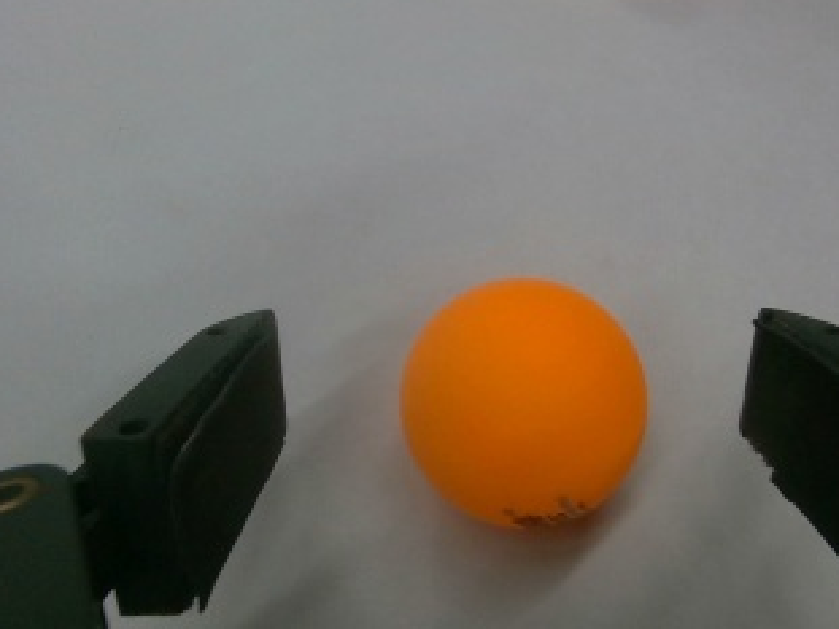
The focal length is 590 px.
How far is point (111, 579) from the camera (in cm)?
6.2
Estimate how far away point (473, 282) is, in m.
0.135
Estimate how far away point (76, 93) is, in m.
0.156
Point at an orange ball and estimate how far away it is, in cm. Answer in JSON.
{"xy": [522, 379], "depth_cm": 8.2}
